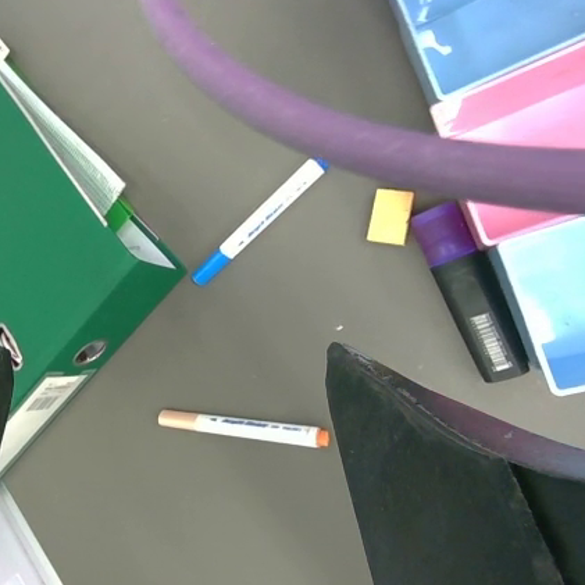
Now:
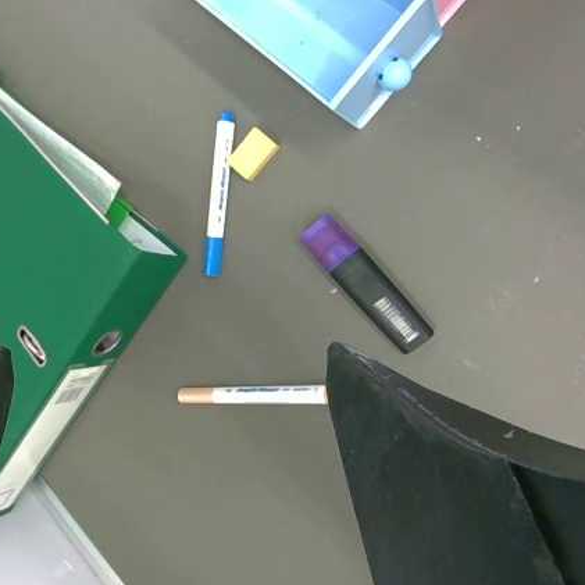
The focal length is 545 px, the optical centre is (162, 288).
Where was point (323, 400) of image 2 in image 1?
[313, 441]
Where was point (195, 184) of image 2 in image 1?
[204, 195]
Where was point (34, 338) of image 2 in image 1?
[11, 338]
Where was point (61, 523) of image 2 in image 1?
[19, 534]
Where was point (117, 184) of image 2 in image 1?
[121, 184]
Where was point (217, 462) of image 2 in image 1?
[192, 493]
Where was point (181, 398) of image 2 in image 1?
[161, 420]
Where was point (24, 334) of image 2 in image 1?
[2, 332]
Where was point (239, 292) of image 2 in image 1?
[238, 316]
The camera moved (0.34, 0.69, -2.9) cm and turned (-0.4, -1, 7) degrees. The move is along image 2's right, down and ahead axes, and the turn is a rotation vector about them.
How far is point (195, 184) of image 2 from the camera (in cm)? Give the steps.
Match in image 1: (204, 195)
Lens distortion: small
Without the rotation = (204, 195) rotated by (0.4, 1, -7) degrees = (202, 186)
Parallax in x = 202 − 195 = 7 px, too small to triangulate
Estimated depth ≈ 42.8 cm
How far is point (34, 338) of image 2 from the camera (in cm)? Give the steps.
Match in image 1: (11, 338)
Lens distortion: small
Without the rotation = (11, 338) rotated by (0.4, 1, -7) degrees = (28, 351)
Parallax in y = 351 − 338 = 13 px
Pixels from centre = 351 − 288 = 63 px
Depth = (focal length × move down − pixels from centre × move ahead) / parallax = (545 × 0.69 − 63 × (-2.9)) / 13 = (376.05 − (-182.7)) / 13 = 558.75 / 13 = 43.0 cm
